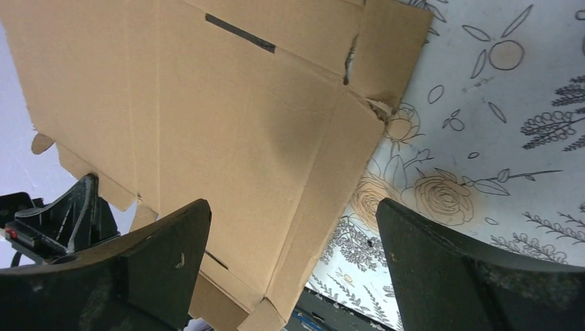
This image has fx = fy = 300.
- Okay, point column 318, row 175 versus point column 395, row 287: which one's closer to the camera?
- point column 395, row 287
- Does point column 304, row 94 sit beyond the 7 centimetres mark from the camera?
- yes
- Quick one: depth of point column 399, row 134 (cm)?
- approx. 13.4 centimetres
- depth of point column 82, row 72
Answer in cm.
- approx. 25.3 centimetres
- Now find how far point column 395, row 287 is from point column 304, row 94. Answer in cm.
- approx. 10.0 centimetres
